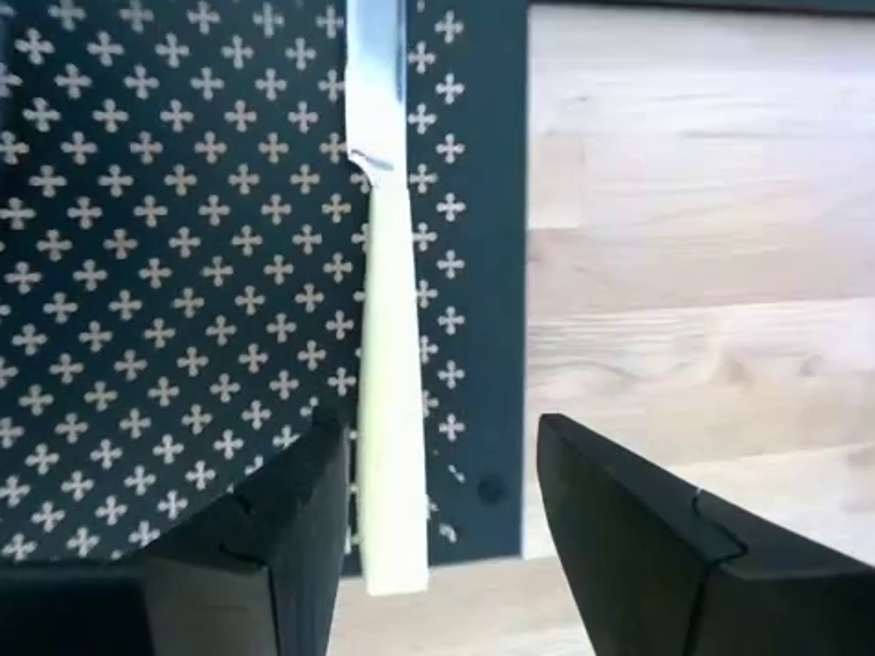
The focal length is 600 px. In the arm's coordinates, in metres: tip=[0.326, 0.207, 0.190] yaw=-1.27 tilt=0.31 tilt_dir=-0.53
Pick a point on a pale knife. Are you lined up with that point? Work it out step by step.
Pale knife: pixel (385, 326)
Spot straight below the gripper: (379, 376)
Gap right in the image ≈ 0.002 m
Gap up in the image ≈ 0.013 m
Image right, in the arm's axes = (cos(yaw), sin(yaw)) = (cos(-1.27), sin(-1.27)) = (0.296, -0.955)
Image up, in the arm's axes = (-sin(yaw), cos(yaw)) = (0.955, 0.296)
Move = gap right · image right + gap up · image up = 0.002 · (0.296, -0.955) + 0.013 · (0.955, 0.296) = (0.013, 0.002) m
Target = tip + move = (0.326, 0.207) + (0.013, 0.002) = (0.339, 0.209) m
Distance to move = √(0.013² + 0.002²) = 0.013 m
Lined up (within 0.02 m)? 0.013 < 0.02, so yes
